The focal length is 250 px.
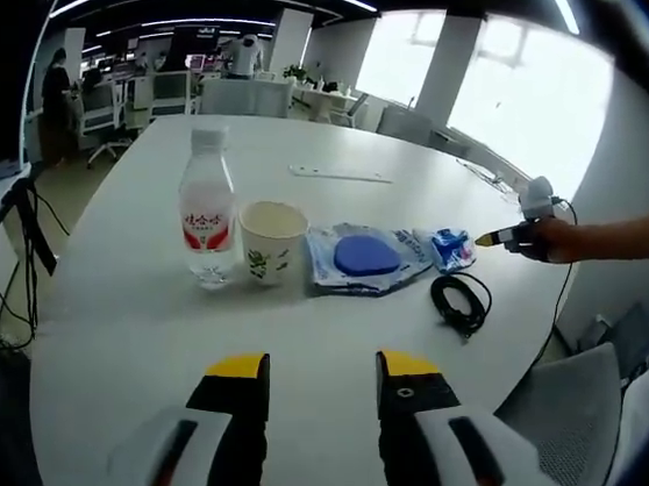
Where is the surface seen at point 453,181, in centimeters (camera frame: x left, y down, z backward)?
(-53.2, -25.5, -89.8)

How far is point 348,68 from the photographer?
4178 mm

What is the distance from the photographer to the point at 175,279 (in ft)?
0.819

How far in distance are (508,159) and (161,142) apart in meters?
2.969

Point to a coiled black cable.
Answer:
(461, 300)

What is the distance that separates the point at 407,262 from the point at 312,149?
496 mm

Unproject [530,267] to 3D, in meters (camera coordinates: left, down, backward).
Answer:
(-0.598, 0.069, -0.521)

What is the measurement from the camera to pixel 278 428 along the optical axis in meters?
0.162

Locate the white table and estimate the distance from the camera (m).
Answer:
(328, 145), 0.785 m

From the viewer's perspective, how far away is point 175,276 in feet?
0.831

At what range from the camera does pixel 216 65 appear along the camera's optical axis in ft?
7.795

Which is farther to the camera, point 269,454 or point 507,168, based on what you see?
point 507,168

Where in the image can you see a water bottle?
(206,209)

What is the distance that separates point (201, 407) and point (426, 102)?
3.592 m

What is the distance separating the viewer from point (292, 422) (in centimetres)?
16.9

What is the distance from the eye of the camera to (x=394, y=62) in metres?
3.172

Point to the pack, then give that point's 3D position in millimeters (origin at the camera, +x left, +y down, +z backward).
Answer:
(453,247), at (-247, 7, -426)

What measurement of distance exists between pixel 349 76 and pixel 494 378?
536.1 cm

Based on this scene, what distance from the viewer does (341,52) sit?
13.988ft

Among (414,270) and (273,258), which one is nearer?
(273,258)

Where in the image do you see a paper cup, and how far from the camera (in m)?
(270, 241), 0.234 m

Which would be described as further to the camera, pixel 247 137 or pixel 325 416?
pixel 247 137
